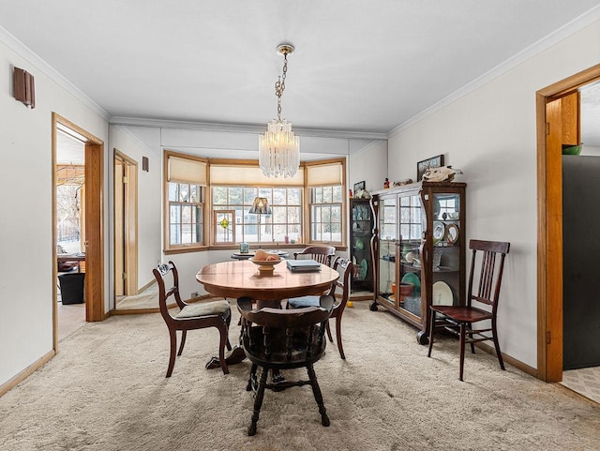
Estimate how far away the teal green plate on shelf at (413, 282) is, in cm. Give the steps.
Edge pixels: (403, 275), (420, 293)
Actual span ≈ 27.3 cm
Span in the image = sqrt((420 - 403)^2 + (293 - 275)^2) = 25 px
Focal length ≈ 330 px
Depth = focal length * actual span / span in the image = 330 * 27.3 / 25 = 360.4 cm
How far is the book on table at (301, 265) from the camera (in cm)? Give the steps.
Edge pixels: (286, 266), (320, 266)
Actual span ≈ 28.9 cm
Span in the image = 320 - 286 = 34 px
Depth = focal length * actual span / span in the image = 330 * 28.9 / 34 = 280.5 cm
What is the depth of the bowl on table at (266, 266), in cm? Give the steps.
Edge pixels: (250, 261), (281, 261)
Actual span ≈ 24.7 cm
Span in the image = 281 - 250 = 31 px
Depth = focal length * actual span / span in the image = 330 * 24.7 / 31 = 262.9 cm
